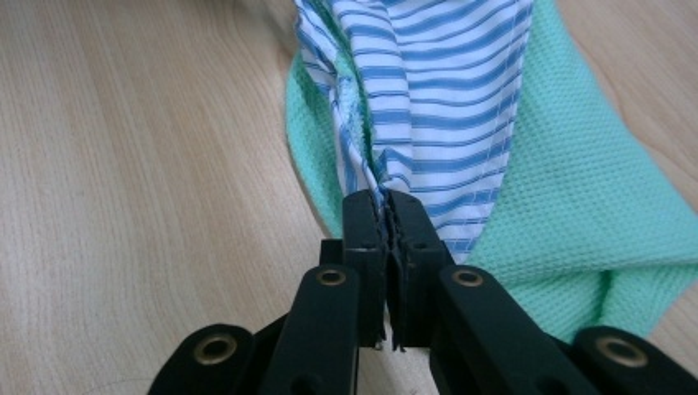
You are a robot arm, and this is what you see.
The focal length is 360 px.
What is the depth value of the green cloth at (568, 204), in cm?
It's roughly 12.8 centimeters from the lens.
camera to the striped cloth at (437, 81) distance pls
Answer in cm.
The striped cloth at (437, 81) sits about 13.4 centimeters away.
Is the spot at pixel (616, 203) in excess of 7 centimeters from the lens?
yes
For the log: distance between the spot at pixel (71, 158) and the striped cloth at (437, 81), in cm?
Straight line: 14.1 centimeters.
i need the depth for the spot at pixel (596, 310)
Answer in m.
Close to 0.127 meters.
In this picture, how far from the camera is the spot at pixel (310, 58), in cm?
The camera is 12.9 centimeters from the spot at pixel (310, 58).
